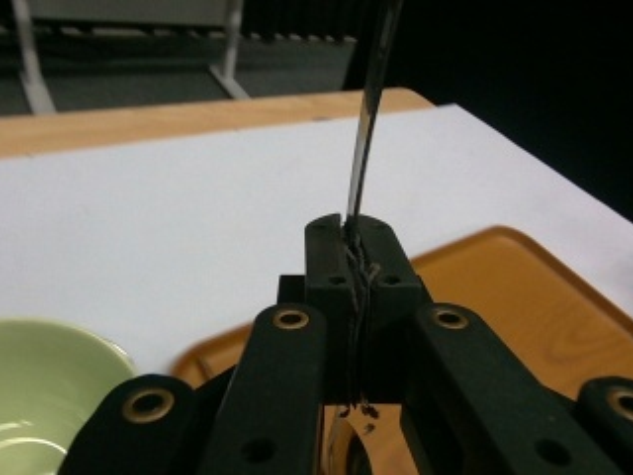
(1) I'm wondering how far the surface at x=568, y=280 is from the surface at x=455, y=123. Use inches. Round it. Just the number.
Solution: 12
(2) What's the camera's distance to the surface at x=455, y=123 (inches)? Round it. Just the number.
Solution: 25
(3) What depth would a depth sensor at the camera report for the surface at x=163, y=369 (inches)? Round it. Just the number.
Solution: 10
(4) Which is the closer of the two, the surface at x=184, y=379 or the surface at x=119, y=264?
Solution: surface at x=184, y=379
